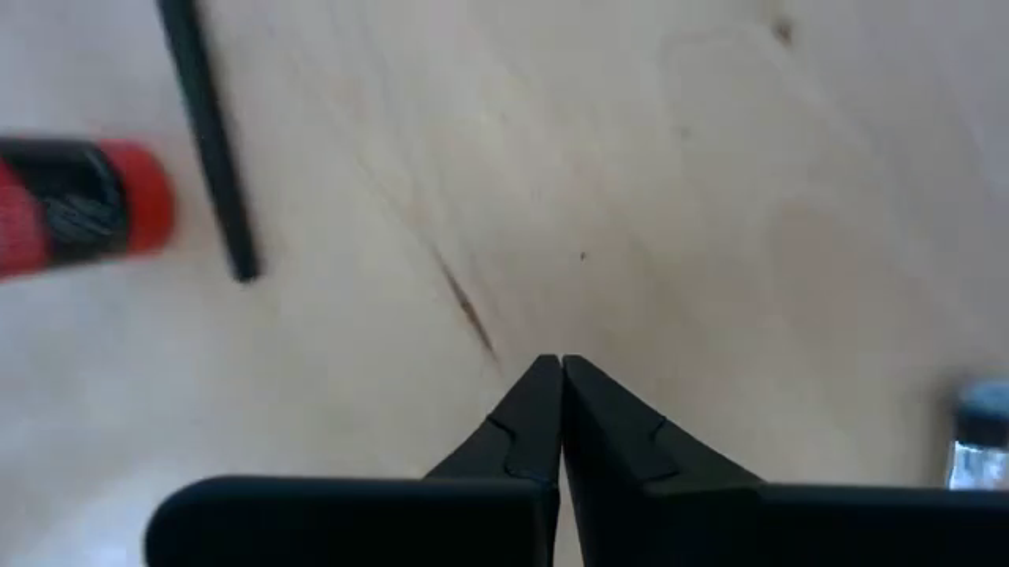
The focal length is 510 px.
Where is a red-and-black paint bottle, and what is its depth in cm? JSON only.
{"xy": [85, 191], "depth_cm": 12.3}
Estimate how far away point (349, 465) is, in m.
0.148
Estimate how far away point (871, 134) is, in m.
0.096
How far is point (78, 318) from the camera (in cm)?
16.6
